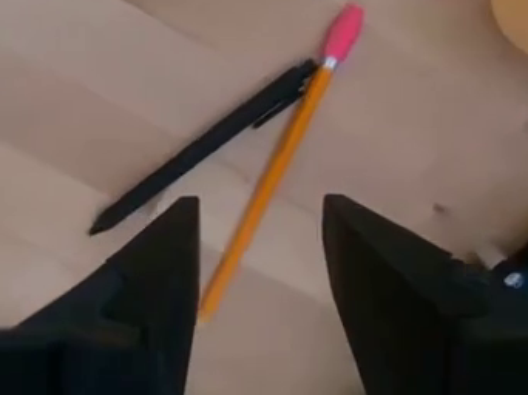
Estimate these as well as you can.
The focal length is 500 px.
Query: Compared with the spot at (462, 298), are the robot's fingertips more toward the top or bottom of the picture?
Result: top
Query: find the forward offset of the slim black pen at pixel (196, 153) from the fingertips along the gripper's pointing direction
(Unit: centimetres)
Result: 13.2 centimetres
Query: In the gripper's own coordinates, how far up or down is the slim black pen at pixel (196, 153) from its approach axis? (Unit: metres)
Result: 0.041 metres down
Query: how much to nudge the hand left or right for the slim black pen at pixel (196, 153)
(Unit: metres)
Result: 0.022 metres to the left
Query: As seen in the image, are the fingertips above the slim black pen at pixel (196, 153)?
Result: no
